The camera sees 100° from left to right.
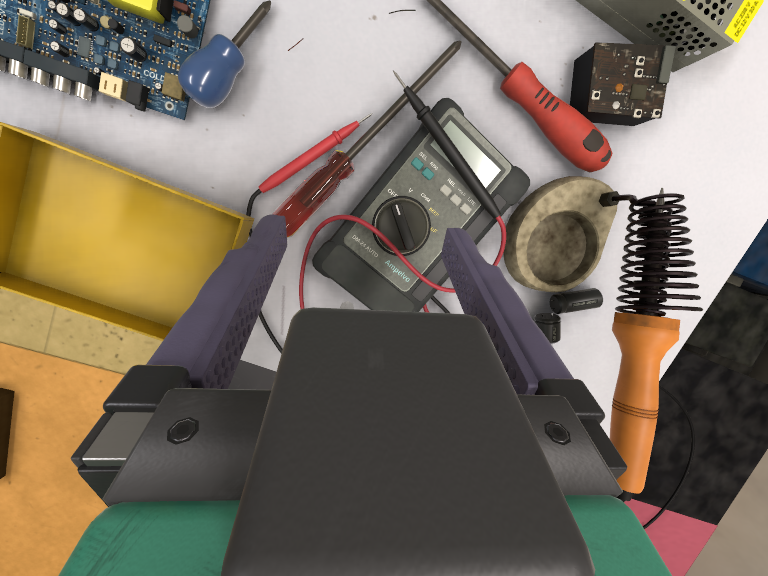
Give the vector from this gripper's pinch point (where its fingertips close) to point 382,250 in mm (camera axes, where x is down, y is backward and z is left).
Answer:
(-1, -67, -8)

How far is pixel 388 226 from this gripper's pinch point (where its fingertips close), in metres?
0.065

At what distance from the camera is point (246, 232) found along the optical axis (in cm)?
24.6

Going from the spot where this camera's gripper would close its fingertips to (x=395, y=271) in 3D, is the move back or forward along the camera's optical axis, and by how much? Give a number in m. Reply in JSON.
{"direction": "forward", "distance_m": 0.071}

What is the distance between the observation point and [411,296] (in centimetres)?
24.3

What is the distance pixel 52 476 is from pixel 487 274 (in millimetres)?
1617

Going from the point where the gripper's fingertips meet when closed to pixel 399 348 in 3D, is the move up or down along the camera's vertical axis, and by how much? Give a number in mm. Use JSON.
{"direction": "down", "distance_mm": 35}

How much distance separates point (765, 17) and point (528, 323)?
1.237 ft

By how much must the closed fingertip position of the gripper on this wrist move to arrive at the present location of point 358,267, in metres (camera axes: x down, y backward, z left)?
(0.012, -0.068, 0.010)

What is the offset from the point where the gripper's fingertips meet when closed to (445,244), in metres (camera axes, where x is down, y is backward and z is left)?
(0.004, 0.000, -0.041)

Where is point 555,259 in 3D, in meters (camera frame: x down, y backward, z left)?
(-0.025, -0.276, -0.148)

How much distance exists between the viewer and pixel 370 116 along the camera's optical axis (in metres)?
0.247

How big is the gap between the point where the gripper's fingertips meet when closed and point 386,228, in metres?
0.064

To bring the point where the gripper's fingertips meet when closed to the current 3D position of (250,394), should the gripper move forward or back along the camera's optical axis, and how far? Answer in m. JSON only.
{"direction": "back", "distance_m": 0.105}

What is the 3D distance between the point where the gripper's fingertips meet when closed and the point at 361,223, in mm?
57

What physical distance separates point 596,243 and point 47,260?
0.435 meters

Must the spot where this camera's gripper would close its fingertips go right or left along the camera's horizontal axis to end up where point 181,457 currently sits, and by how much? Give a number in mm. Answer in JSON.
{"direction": "left", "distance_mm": 23}

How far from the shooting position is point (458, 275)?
0.464 ft

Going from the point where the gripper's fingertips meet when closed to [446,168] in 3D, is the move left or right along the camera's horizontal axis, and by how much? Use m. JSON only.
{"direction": "right", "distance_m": 0.053}

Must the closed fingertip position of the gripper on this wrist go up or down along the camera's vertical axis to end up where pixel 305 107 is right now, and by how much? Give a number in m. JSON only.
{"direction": "up", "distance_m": 0.109}
